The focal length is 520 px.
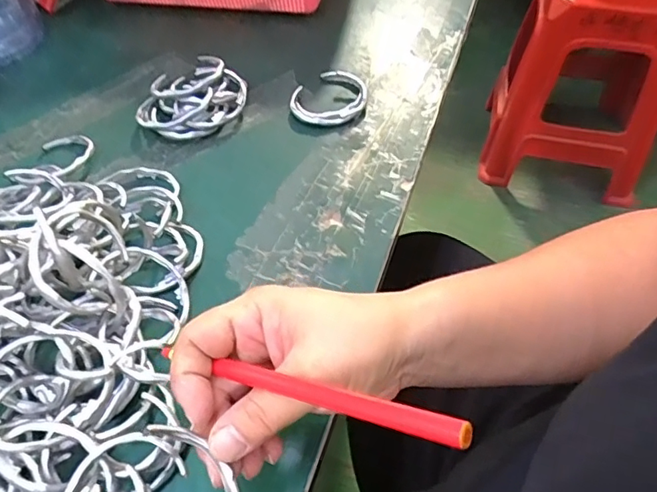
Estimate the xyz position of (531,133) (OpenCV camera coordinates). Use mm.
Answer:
(489, -269, 1259)

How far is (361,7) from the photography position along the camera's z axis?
21.90 inches

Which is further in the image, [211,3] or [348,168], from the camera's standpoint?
[211,3]

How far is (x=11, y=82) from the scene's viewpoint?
1.639ft

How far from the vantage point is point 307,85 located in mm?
478

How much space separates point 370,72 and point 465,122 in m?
1.15

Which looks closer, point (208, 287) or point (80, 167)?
point (208, 287)

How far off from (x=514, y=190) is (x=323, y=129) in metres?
1.05

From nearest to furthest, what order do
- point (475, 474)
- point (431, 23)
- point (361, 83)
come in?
point (475, 474)
point (361, 83)
point (431, 23)

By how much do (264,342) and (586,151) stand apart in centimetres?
125.5

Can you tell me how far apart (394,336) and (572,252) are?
0.13m

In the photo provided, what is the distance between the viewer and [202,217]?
38.5 cm

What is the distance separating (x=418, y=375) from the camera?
262 mm

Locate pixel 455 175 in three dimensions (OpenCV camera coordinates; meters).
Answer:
(0.336, -0.188, 1.387)

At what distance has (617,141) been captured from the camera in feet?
4.04

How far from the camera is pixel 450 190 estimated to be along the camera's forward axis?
1.36 meters

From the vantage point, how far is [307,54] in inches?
19.82

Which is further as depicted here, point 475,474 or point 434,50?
point 434,50

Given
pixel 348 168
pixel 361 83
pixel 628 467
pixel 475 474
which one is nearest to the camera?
pixel 628 467

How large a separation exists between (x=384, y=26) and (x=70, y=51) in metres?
0.32

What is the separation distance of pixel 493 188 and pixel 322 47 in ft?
3.13

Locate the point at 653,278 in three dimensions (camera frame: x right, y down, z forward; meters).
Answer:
(0.180, 0.018, 0.290)

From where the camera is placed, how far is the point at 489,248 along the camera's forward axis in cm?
130.6
